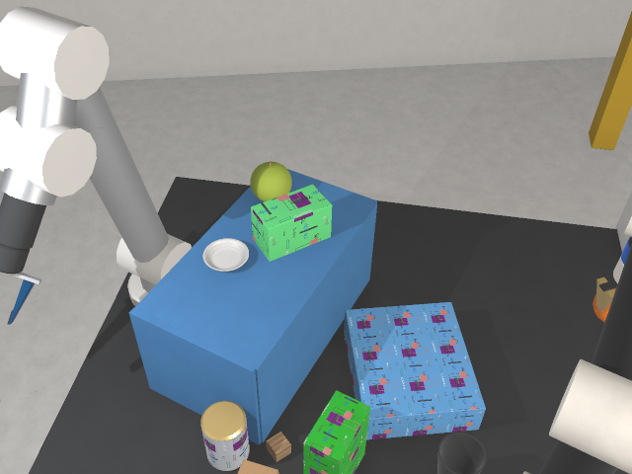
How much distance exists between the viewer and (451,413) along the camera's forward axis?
1186mm

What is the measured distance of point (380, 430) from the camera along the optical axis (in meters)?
1.20

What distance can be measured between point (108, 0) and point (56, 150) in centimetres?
282.9

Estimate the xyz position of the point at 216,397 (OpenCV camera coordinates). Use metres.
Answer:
(-0.170, 0.275, 1.172)

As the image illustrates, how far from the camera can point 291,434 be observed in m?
1.22

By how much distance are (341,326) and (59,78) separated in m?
0.74

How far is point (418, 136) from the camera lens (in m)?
3.45

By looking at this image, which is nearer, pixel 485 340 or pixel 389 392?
pixel 389 392

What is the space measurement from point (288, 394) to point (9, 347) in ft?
5.37

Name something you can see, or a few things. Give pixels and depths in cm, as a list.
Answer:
- can (225, 434): 110.1 cm
- cube (278, 446): 117.3 cm

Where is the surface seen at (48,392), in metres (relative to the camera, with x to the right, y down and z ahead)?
(-0.919, 0.535, 2.355)

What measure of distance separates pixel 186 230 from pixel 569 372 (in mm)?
884

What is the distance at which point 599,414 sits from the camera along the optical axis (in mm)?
690

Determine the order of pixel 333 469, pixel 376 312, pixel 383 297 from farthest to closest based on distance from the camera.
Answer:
pixel 383 297 → pixel 376 312 → pixel 333 469

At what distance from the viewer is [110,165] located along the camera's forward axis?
1110 millimetres

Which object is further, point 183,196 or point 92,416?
point 183,196

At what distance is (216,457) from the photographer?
44.94 inches

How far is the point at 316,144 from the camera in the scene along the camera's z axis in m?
3.39
